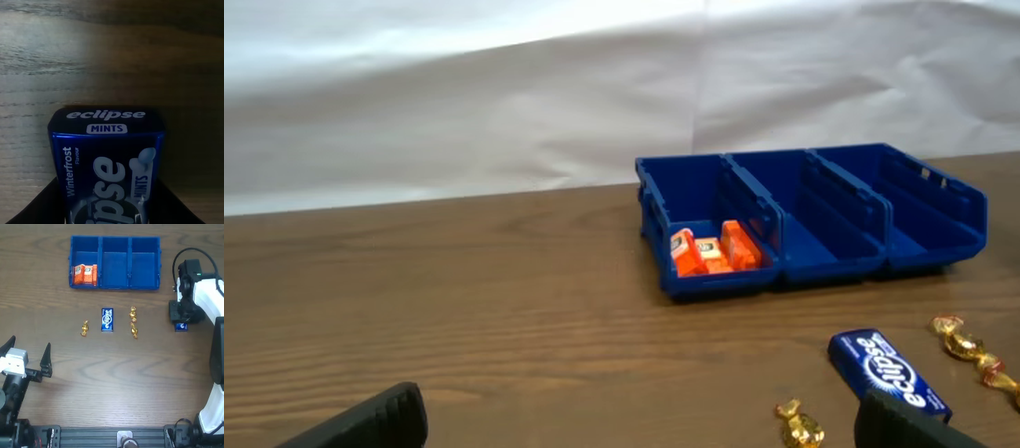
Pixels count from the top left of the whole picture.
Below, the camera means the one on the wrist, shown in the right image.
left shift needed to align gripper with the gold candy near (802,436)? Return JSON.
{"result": false}
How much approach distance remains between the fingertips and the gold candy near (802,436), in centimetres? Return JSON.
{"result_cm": 12.9}
